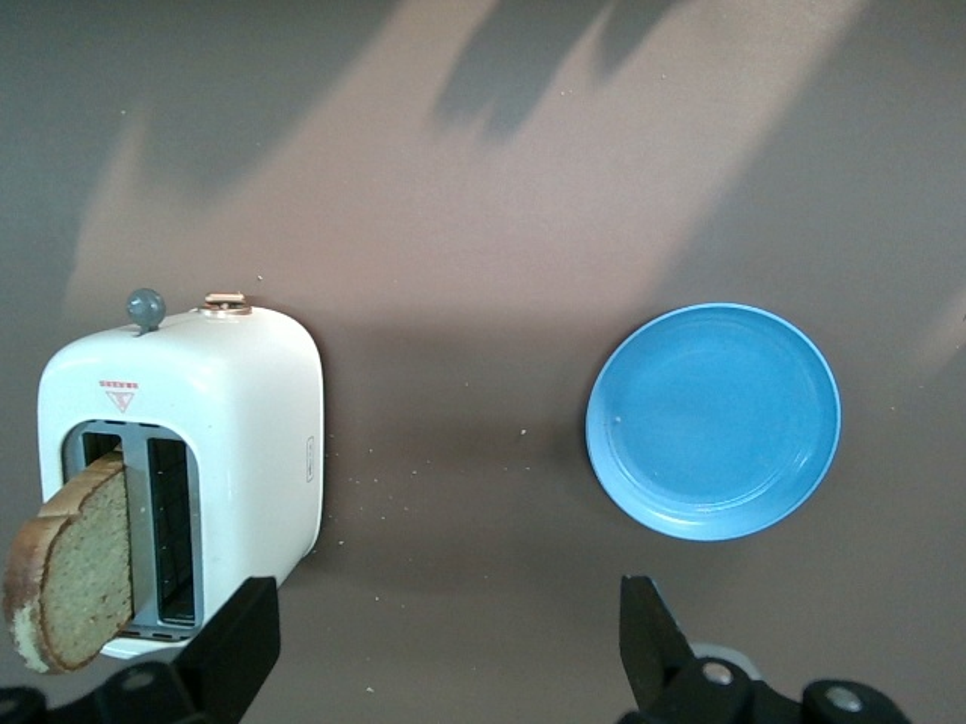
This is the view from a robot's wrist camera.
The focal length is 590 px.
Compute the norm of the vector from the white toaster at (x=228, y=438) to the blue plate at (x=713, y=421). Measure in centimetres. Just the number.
36.9
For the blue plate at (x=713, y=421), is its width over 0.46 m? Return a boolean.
False
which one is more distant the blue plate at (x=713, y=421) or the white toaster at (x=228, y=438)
blue plate
